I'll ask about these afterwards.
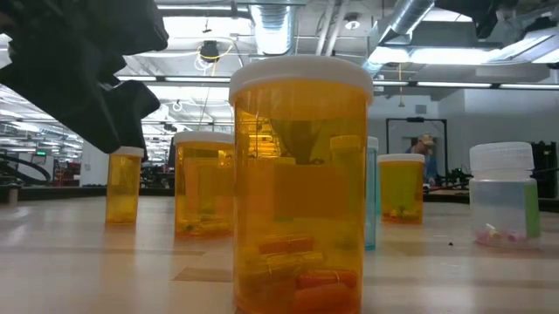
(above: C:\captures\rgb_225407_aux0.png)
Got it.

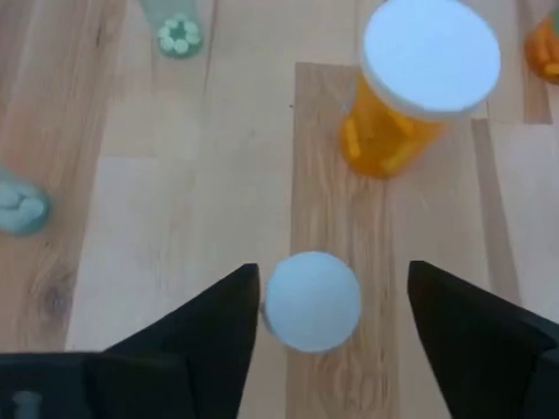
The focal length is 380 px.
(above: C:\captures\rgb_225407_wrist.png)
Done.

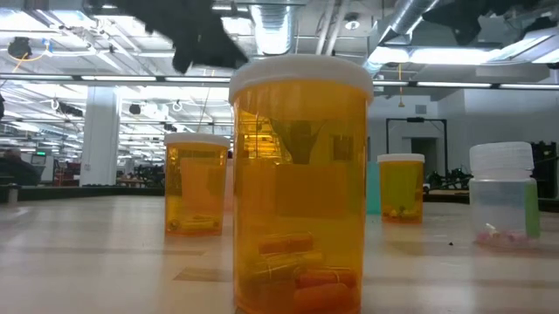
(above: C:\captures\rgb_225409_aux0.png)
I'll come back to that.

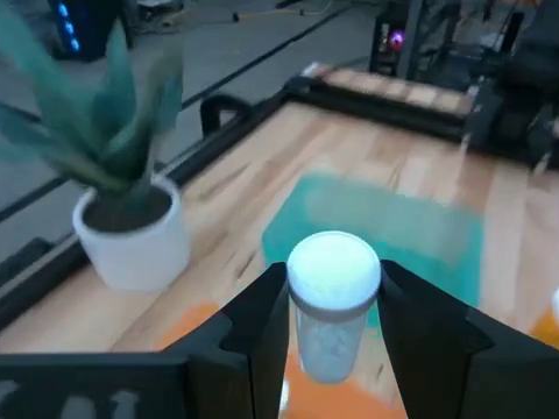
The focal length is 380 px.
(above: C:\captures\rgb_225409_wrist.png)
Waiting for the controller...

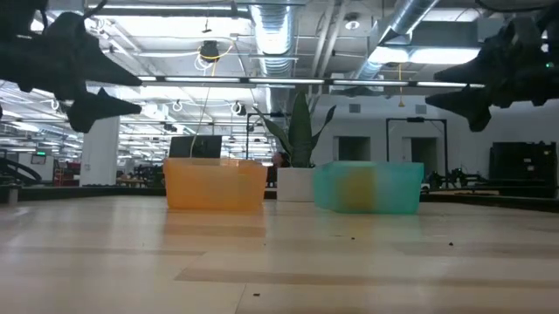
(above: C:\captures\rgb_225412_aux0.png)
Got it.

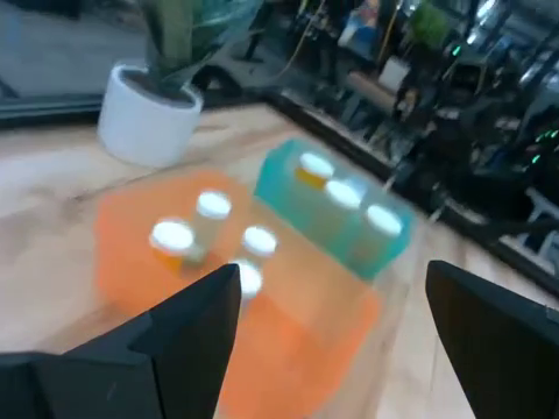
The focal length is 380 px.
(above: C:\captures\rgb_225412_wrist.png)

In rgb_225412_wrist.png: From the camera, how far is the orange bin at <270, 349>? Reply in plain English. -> The distance from the camera to the orange bin at <270, 349> is 293 millimetres.
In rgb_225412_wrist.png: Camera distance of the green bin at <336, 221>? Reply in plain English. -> From the look of it, the green bin at <336, 221> is 411 millimetres from the camera.
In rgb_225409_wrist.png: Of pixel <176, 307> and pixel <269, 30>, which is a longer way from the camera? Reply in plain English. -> Of pixel <176, 307> and pixel <269, 30>, the more distant from the viewpoint is pixel <269, 30>.
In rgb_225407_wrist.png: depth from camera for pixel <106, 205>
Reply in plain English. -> The scene depth at pixel <106, 205> is 168 millimetres.
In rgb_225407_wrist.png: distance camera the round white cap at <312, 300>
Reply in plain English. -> The camera is separated from the round white cap at <312, 300> by 96 millimetres.
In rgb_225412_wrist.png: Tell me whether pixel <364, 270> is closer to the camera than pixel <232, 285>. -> no
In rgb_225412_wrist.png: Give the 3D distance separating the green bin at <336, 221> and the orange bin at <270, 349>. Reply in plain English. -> The distance of the green bin at <336, 221> from the orange bin at <270, 349> is about 167 millimetres.
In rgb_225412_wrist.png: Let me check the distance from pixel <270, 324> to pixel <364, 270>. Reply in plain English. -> The direct distance between pixel <270, 324> and pixel <364, 270> works out to 156 millimetres.
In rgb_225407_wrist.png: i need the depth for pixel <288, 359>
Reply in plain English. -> From the look of it, pixel <288, 359> is 153 millimetres from the camera.
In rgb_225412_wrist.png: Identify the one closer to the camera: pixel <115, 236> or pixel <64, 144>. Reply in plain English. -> Of the two, pixel <115, 236> and pixel <64, 144>, the one nearest the camera is pixel <115, 236>.
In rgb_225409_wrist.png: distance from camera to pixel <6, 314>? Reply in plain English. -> From the look of it, pixel <6, 314> is 345 millimetres from the camera.
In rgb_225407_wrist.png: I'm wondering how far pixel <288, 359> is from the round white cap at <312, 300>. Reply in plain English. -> The vector from the round white cap at <312, 300> to pixel <288, 359> has a length of 68 millimetres.
